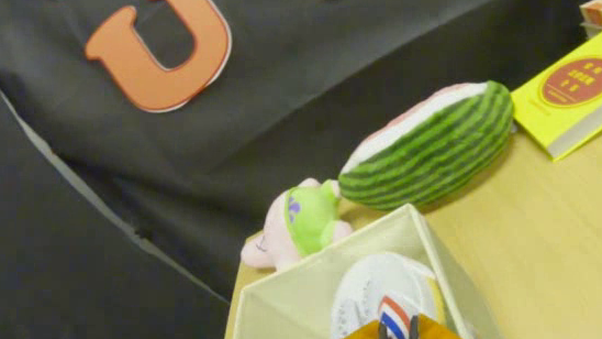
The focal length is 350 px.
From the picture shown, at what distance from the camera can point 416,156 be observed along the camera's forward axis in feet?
1.446

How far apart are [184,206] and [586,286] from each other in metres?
0.849

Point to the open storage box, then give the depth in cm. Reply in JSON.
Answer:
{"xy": [276, 313], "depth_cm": 33.3}

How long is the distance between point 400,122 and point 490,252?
0.231m

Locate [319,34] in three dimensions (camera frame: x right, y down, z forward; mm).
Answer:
(22, -306, 661)

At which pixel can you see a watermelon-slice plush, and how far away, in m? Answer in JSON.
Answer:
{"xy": [432, 148], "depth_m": 0.437}

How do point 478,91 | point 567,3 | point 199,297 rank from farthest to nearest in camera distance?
1. point 199,297
2. point 567,3
3. point 478,91

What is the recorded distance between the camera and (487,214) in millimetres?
428

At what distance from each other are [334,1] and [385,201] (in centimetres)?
46.2

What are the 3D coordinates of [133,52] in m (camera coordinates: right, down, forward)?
(-0.397, -0.293, 0.690)

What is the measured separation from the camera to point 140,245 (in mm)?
873

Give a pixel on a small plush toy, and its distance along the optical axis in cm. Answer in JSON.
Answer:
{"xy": [296, 225], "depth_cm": 49.1}

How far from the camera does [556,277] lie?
0.281m

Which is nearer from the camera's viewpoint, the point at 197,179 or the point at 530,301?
the point at 530,301

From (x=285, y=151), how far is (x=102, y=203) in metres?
0.554

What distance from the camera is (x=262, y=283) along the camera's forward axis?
32.5 cm

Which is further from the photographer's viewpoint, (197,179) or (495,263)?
(197,179)

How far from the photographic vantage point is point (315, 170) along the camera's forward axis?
79.0 cm

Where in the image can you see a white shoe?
(377, 291)

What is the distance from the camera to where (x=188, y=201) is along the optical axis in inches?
33.83

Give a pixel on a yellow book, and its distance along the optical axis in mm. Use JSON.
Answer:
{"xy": [589, 89], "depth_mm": 396}

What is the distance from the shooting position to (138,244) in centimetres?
86.8
